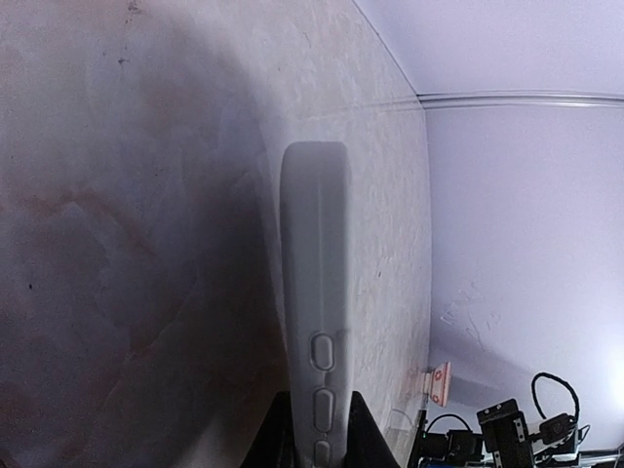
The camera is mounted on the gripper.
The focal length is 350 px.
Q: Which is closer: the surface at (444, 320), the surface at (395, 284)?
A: the surface at (395, 284)
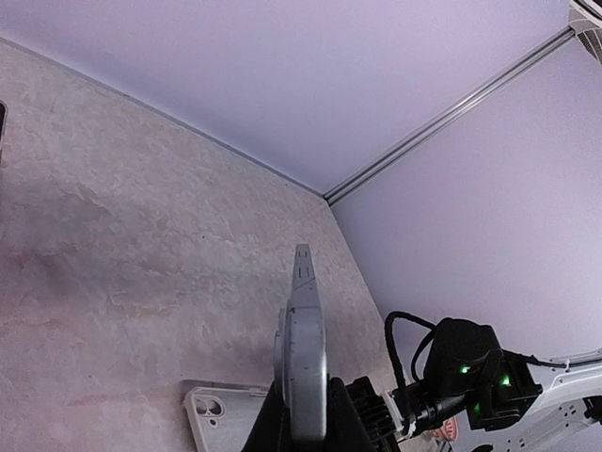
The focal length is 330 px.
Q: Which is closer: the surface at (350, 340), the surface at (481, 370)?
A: the surface at (481, 370)
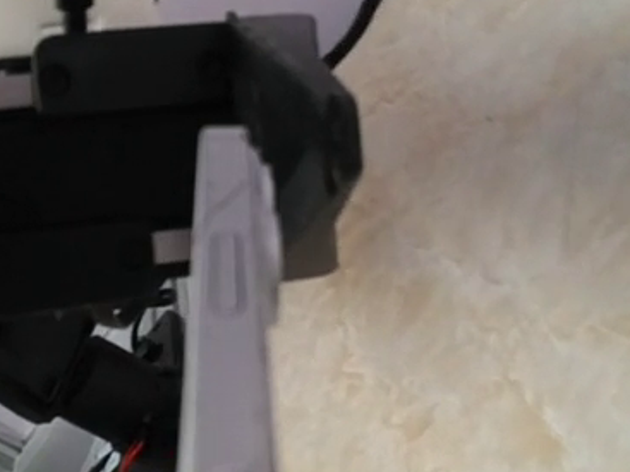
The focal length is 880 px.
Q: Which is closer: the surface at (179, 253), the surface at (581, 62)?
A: the surface at (179, 253)
